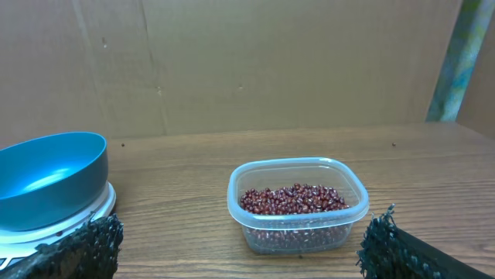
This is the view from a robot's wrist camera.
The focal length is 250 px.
### In a vertically flipped version of this photo, is the white scale at (19, 242) on the left or right?
1) left
2) right
1

### Say the blue bowl at (54, 166) is blown leftward. Does it drift toward the middle or the edge of the image?
1) the edge
2) the middle
1

